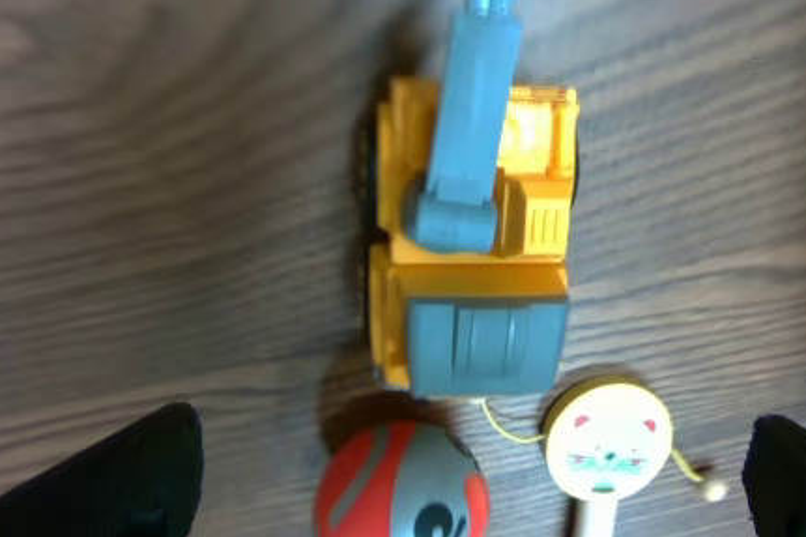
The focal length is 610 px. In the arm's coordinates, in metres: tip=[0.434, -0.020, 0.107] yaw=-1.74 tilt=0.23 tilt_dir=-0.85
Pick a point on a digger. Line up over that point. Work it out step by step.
Digger: pixel (474, 281)
Where the gripper would land: (442, 303)
Offset right in the picture ~ 0.009 m
Offset up in the picture ~ 0.002 m
Picture right, in the arm's axes = (cos(yaw), sin(yaw)) = (cos(-1.74), sin(-1.74)) = (-0.168, -0.986)
Picture up, in the arm's axes = (-sin(yaw), cos(yaw)) = (0.986, -0.168)
Move = offset right * picture right + offset up * picture up = 0.009 * (-0.168, -0.986) + 0.002 * (0.986, -0.168) = (0.000, -0.009) m
Goal = tip + move = (0.434, -0.020) + (0.000, -0.009) = (0.434, -0.029) m
Distance to move = sqrt(0.000**2 + (-0.009)**2) = 0.009 m
Lined up already (within 0.02 m)? 0.009 < 0.02, so yes
